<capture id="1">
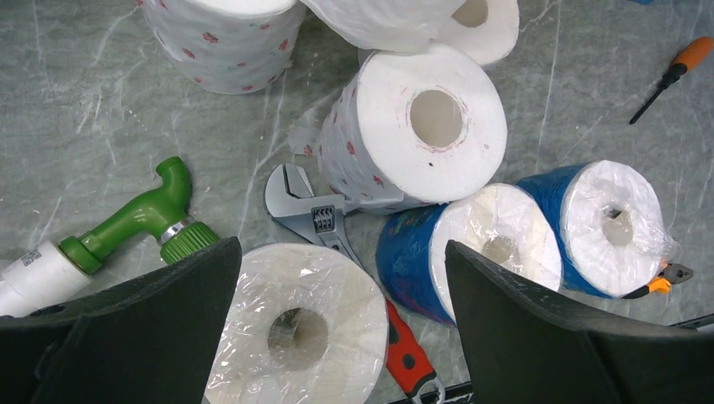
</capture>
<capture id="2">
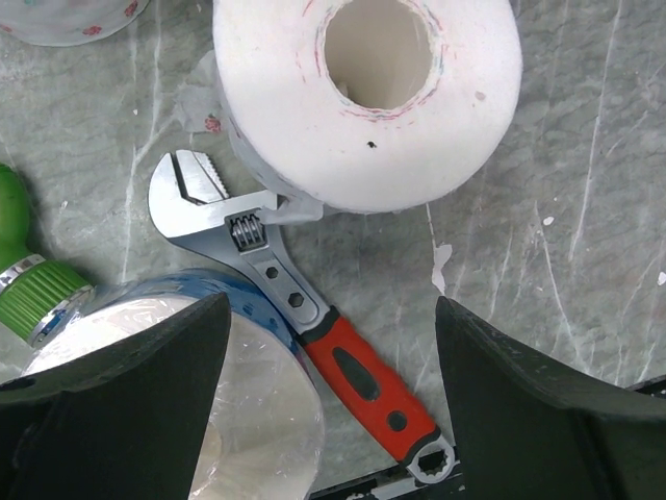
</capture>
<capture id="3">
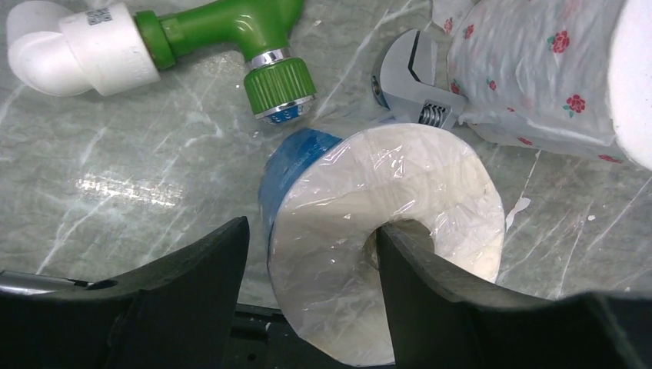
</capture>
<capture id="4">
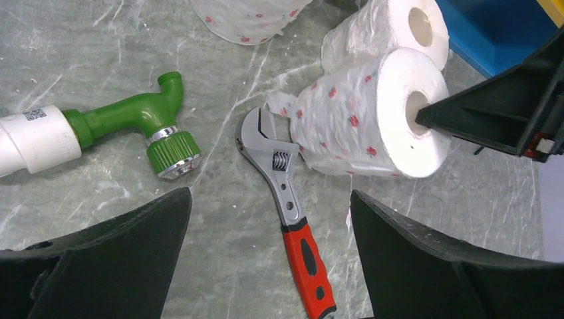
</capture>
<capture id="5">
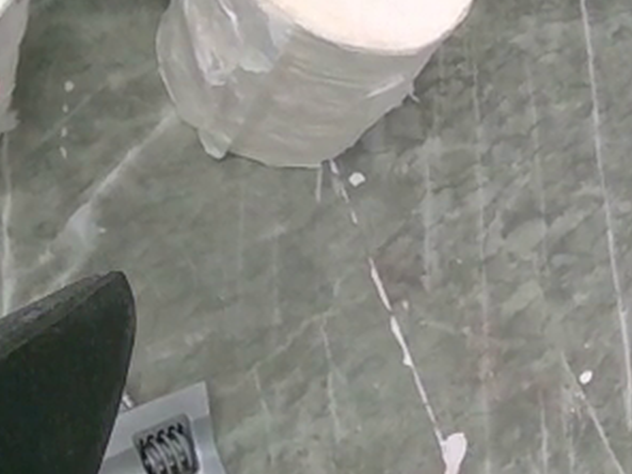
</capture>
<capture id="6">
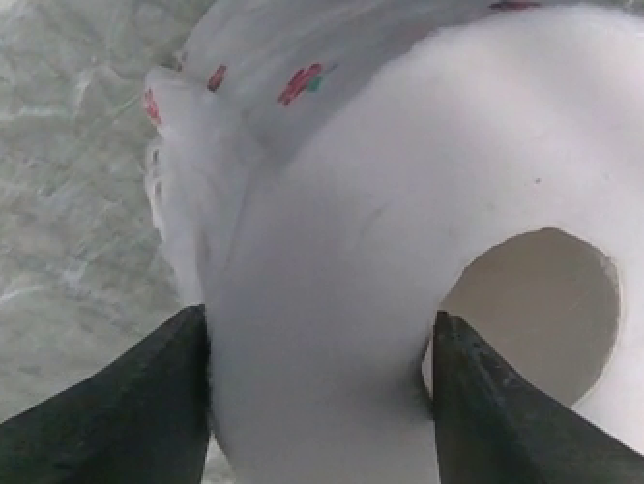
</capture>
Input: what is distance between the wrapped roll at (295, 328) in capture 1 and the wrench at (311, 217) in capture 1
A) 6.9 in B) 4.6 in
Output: B
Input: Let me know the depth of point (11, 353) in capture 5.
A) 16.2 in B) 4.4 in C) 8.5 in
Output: B
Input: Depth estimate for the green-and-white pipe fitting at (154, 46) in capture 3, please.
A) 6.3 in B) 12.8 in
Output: A
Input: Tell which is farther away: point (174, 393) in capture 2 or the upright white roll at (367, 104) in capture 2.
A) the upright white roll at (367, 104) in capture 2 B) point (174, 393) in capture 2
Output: A
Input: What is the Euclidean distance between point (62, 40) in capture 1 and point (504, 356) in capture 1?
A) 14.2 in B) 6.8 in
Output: A
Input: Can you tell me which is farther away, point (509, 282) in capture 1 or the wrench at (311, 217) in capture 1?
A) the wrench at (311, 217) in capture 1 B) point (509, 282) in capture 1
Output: A
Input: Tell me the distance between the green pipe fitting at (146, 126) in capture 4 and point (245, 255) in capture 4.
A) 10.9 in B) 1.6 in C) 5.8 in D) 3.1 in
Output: C
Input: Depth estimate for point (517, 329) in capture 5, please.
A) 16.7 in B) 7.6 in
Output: A
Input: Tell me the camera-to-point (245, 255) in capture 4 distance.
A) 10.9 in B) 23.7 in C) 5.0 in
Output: A
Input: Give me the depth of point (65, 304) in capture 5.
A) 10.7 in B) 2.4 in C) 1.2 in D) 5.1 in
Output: D
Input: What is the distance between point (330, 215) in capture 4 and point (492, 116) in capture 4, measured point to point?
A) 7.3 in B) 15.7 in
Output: A
